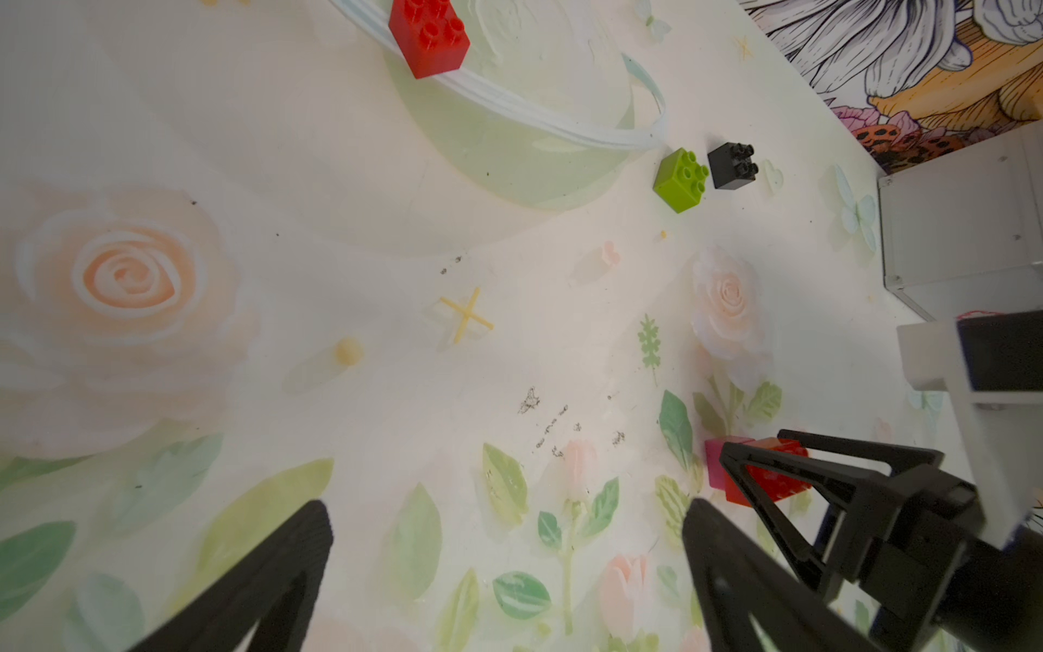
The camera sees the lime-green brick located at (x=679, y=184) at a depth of 28.0 cm.
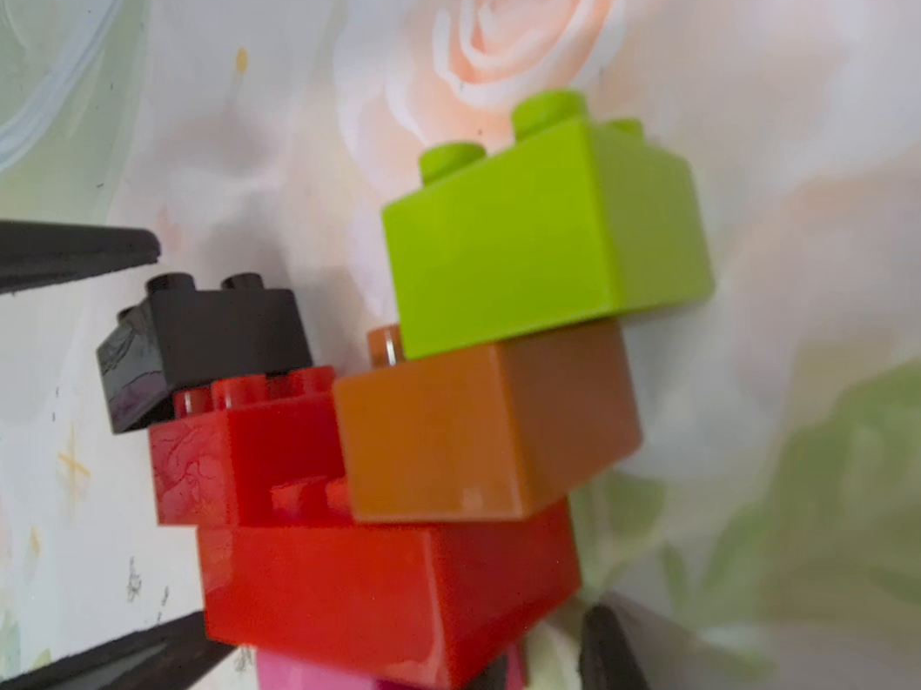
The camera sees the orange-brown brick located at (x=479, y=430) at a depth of 7.8 cm.
